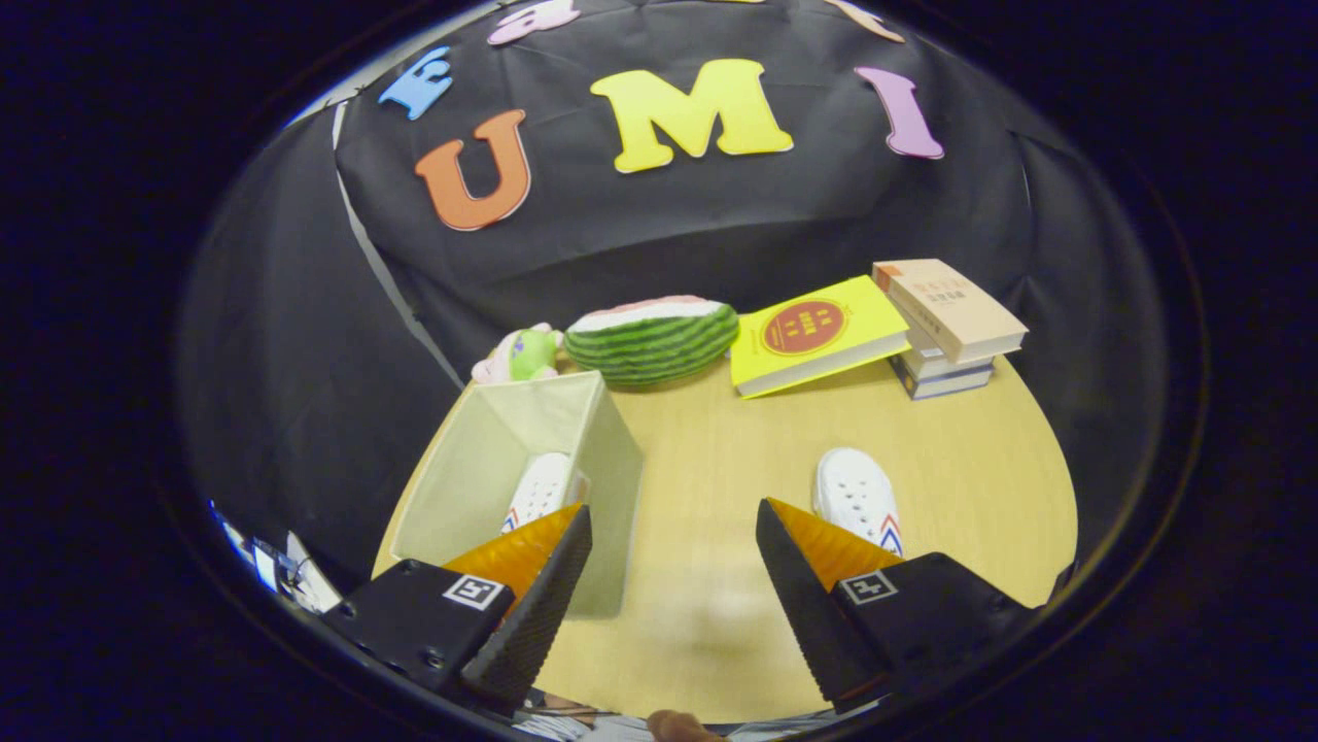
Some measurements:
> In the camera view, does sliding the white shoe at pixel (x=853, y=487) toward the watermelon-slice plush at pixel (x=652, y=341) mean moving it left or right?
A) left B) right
A
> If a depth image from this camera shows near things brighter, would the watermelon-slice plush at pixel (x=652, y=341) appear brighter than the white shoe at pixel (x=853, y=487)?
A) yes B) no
B
